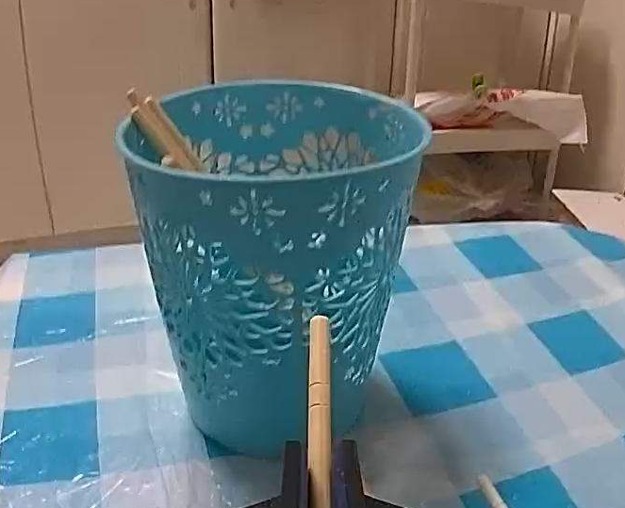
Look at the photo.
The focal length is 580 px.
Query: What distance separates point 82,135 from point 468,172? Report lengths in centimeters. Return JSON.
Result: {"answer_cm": 80.0}
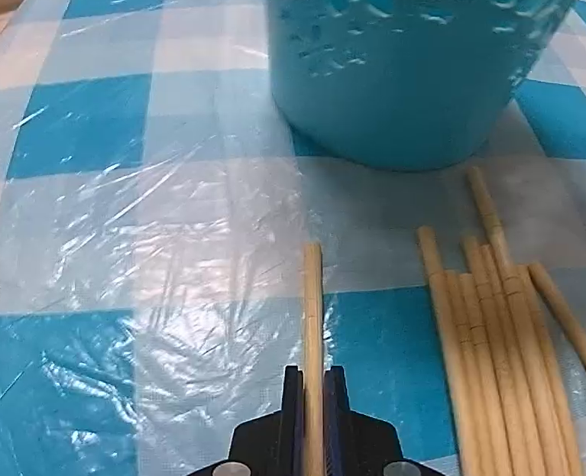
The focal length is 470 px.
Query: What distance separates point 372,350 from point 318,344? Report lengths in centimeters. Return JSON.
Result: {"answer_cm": 1.6}
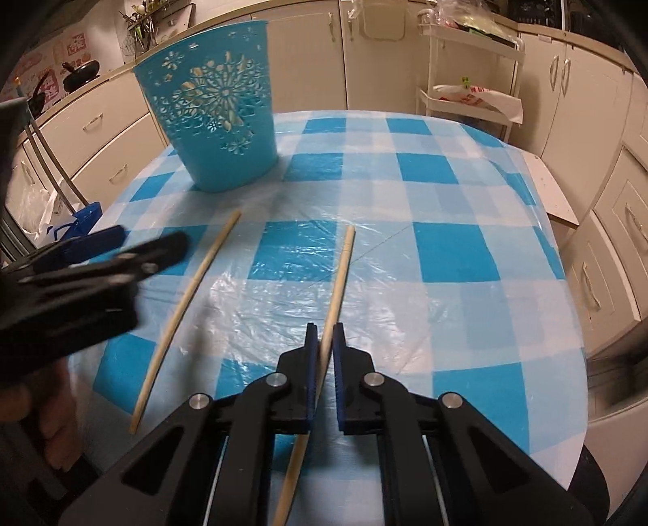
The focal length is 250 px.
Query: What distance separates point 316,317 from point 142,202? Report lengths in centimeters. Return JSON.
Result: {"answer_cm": 27.8}
